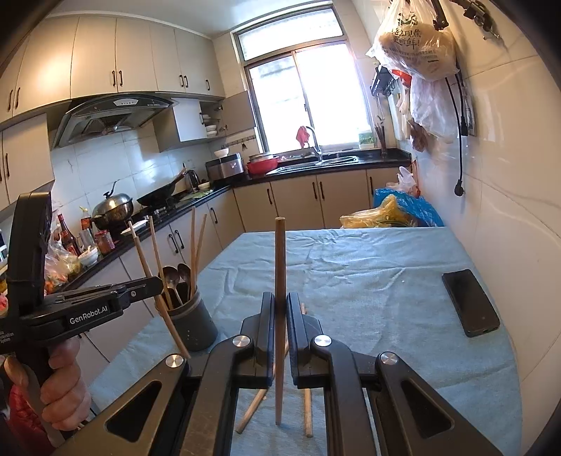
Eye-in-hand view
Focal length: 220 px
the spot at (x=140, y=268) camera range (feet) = 3
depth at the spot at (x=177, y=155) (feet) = 6
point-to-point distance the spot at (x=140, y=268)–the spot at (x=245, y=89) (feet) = 6
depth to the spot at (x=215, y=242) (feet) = 5
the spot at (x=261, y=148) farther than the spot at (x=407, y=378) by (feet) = 7
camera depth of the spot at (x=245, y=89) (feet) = 6
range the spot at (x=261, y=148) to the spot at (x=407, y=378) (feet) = 8
